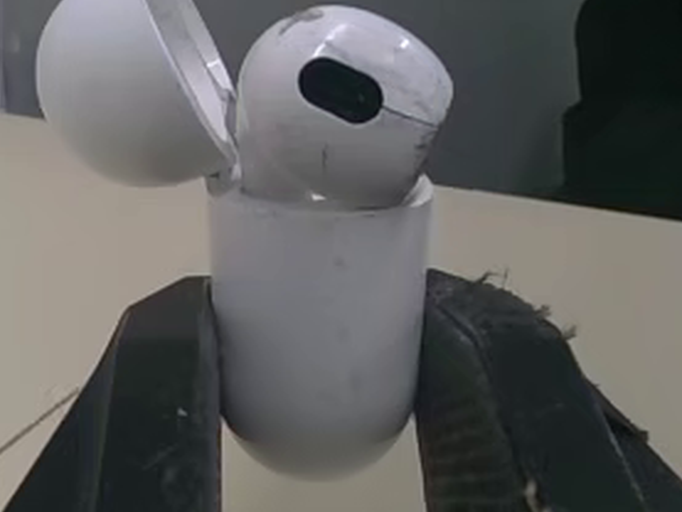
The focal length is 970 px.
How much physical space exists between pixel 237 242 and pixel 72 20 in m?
0.023

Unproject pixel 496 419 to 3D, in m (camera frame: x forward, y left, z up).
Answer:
(0.071, -0.011, -0.012)

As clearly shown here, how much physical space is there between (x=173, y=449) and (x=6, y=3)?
853 mm

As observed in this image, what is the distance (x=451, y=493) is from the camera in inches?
3.17

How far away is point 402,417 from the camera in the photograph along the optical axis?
9.0 cm

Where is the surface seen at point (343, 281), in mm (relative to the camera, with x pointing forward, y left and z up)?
(80, 0, -2)

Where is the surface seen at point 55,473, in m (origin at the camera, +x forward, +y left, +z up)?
(0.066, 0.020, -0.015)

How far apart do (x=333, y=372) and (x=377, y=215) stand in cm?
1.4

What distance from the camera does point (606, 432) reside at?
0.071 metres

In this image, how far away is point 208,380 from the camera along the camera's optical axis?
7.7 centimetres

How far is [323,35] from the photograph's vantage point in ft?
0.251

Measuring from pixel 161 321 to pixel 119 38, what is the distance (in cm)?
2.4

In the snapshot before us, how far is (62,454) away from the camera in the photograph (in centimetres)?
6.8

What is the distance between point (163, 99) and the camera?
0.257 ft

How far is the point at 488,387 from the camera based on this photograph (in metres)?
0.074

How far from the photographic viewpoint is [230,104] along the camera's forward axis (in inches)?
3.23

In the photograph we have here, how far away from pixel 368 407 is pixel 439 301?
1.1cm
